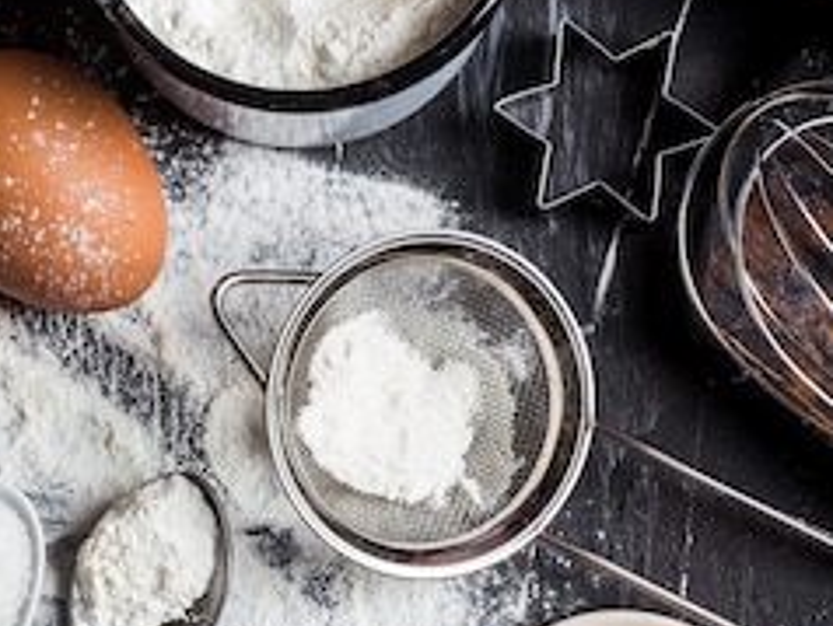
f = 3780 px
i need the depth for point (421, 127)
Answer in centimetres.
About 79 centimeters.

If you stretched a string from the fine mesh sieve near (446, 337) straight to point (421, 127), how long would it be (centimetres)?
About 5 centimeters.

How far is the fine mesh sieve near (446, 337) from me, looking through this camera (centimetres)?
About 78 centimeters.

